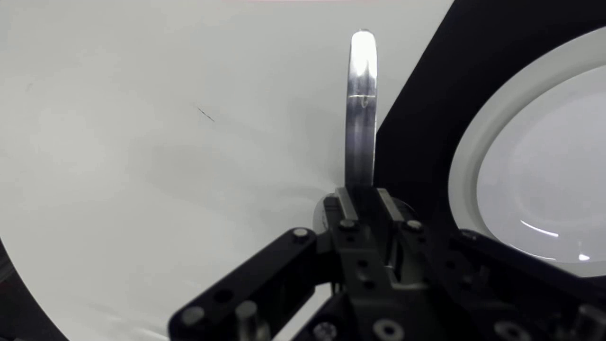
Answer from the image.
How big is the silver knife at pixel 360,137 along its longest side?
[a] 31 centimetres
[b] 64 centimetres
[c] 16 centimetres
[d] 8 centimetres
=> d
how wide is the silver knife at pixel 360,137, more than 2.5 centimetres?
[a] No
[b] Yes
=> a
